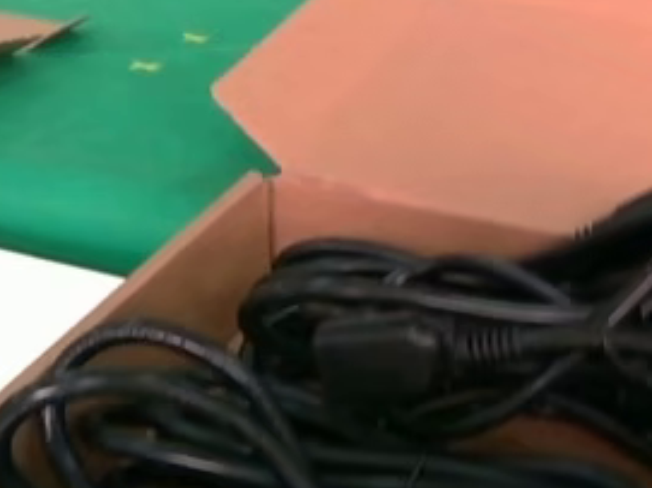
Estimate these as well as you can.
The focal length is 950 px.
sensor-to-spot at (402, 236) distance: 14.1 inches.
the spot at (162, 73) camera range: 21.8 inches.
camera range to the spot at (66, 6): 25.9 inches.
